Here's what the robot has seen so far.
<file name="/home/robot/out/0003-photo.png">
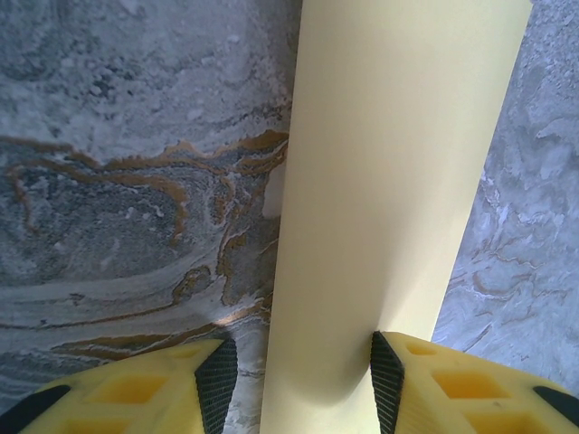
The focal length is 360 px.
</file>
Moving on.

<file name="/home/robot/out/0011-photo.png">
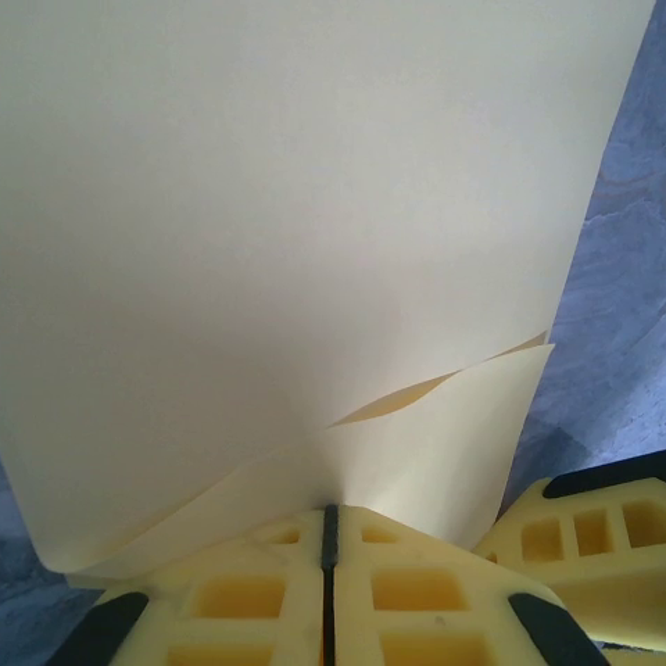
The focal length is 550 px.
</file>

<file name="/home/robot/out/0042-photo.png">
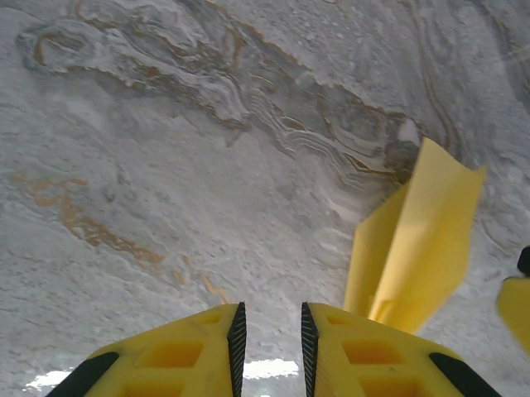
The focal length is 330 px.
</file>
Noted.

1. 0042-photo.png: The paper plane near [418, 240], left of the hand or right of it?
right
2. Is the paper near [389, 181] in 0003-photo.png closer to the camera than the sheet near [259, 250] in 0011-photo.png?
no
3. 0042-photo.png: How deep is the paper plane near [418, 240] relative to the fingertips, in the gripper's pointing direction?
~10.6 cm
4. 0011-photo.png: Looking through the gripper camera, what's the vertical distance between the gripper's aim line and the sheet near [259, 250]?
up by 5.3 cm
